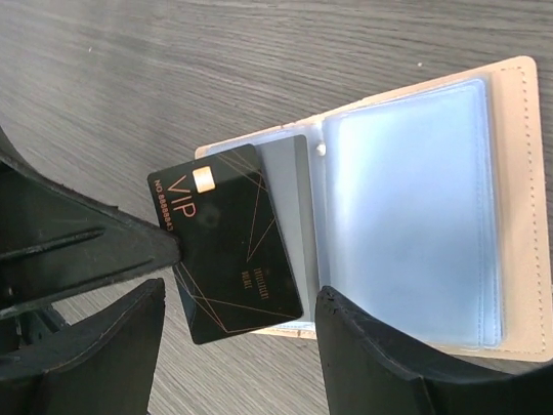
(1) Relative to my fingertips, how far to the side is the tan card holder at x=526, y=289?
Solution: 9.9 centimetres to the right
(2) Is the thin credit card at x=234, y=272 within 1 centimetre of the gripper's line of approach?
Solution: No
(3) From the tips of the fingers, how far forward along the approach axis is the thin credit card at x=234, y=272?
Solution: 2.7 centimetres
